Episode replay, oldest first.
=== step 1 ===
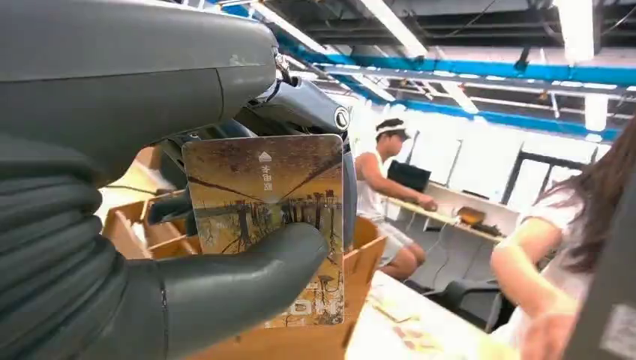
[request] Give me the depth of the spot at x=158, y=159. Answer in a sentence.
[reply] It's 0.891 meters away.
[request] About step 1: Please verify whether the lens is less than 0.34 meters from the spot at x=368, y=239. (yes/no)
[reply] yes
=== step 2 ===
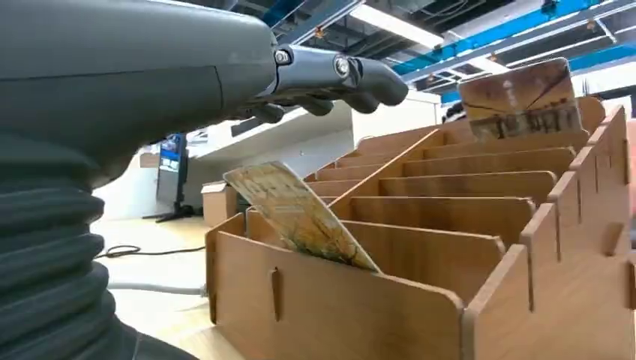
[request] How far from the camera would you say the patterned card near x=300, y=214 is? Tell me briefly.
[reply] About 0.112 meters from the camera.
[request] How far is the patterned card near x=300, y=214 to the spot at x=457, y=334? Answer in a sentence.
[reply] It comes to 0.058 meters.
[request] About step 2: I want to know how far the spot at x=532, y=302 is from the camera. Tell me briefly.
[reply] 0.092 meters, roughly.
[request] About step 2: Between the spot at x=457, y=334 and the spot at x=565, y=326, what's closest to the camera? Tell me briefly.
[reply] Looks like the spot at x=457, y=334.
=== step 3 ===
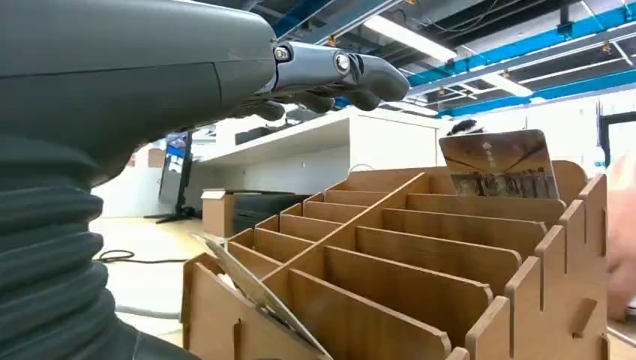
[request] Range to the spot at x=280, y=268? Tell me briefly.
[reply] Around 0.167 meters.
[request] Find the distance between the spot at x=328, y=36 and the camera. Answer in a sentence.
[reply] That's 2.991 meters.
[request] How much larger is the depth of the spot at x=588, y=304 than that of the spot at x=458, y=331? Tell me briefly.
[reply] Close to 0.031 meters.
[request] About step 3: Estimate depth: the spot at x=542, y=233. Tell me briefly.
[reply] Maybe 0.133 meters.
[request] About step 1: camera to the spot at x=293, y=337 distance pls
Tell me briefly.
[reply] Approximately 0.238 meters.
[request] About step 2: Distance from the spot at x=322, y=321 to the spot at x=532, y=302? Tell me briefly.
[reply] roughly 0.072 meters
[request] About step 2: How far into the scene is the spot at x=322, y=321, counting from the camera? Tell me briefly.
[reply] About 0.128 meters.
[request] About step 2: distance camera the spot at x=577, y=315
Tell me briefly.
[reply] Roughly 0.116 meters.
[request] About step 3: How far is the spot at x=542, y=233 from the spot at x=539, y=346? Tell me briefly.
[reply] Somewhere around 0.044 meters.
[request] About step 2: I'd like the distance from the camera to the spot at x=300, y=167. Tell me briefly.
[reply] Maybe 0.861 meters.
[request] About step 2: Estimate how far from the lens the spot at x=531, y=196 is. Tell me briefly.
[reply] Approximately 0.130 meters.
